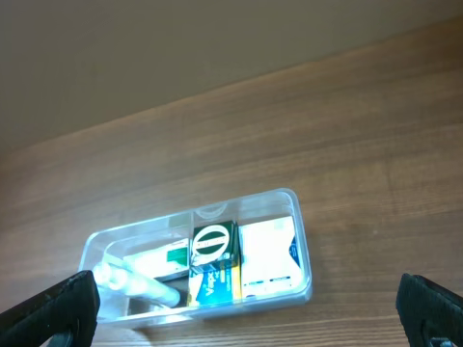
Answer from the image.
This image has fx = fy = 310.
Is the container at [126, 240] at a distance of less than 0.7 meters from the tips of the gripper fingers? True or false?
true
